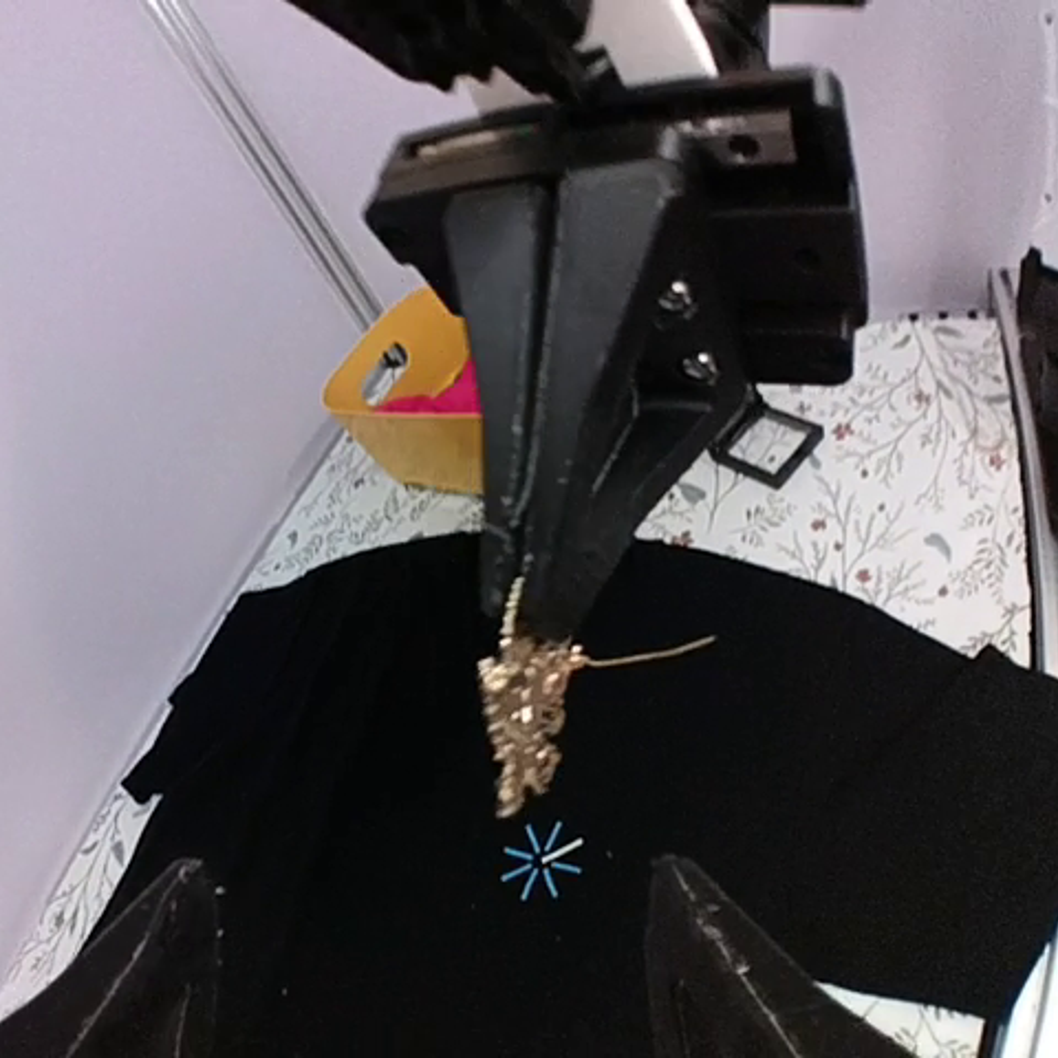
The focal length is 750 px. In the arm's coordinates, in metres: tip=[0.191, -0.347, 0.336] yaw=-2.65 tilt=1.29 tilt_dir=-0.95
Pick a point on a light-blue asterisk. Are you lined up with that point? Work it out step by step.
Light-blue asterisk: pixel (541, 858)
Going straight down, the gripper lands at: (713, 1049)
Gap right in the image ≈ -0.087 m
Gap up in the image ≈ 0.135 m
Image right, in the arm's axes = (cos(yaw), sin(yaw)) = (cos(-2.65), sin(-2.65)) = (-0.882, -0.472)
Image up, in the arm's axes = (-sin(yaw), cos(yaw)) = (0.472, -0.882)
Move = gap right × image right + gap up × image up = -0.087 × (-0.882, -0.472) + 0.135 × (0.472, -0.882) = (0.140, -0.078) m
Target = tip + move = (0.191, -0.347) + (0.140, -0.078) = (0.331, -0.425) m
Length of the move = √(0.140² + (-0.078)²) = 0.160 m
Lined up (within 0.02 m)? 0.160 ≥ 0.02, so no
